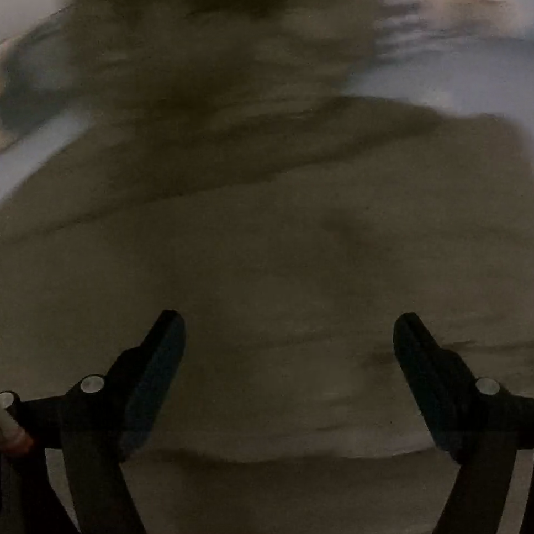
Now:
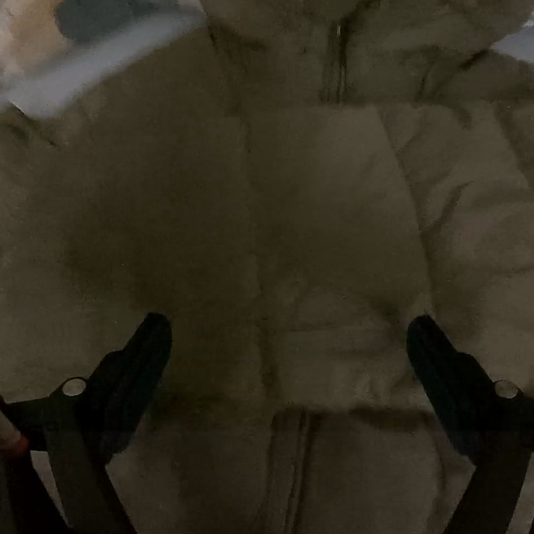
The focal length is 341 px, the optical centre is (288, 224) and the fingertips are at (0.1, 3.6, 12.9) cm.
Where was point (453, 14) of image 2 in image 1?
[287, 76]
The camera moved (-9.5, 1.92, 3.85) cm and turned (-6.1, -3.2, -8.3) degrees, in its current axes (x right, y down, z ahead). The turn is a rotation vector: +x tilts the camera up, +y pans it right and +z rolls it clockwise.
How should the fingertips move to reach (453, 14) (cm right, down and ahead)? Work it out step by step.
Same point in image 1: (287, 76)
Lens distortion: too large to triangulate
Depth by eye ≈ 20.1 cm
Right of the camera ≈ 12.6 cm
Down from the camera ≈ -16.0 cm
Offset = (right, down, depth) − fingertips = (12.6, -16.0, 20.1) − (0.1, 3.6, 12.9) = (12.5, -19.6, 7.2) cm
Between the fingers? no
